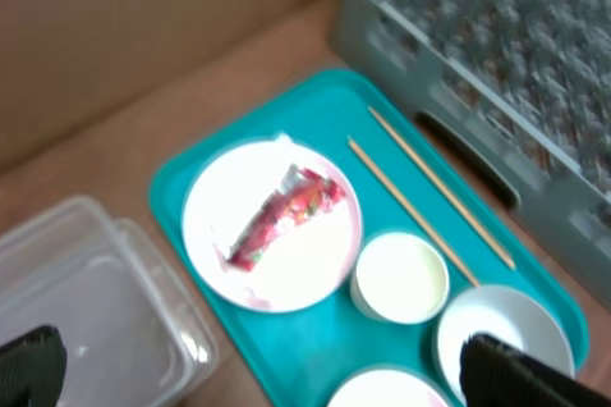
- Which way is the small white bowl at pixel 400,284 from the fingertips, left or right, and how far, in mm? A rough figure will do. Answer in JSON. Positive means right.
- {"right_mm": 115}
- Would the hand remain short of the small white bowl at pixel 400,284 following a 100 millimeters forward move along its axis? Answer in JSON.
- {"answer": true}
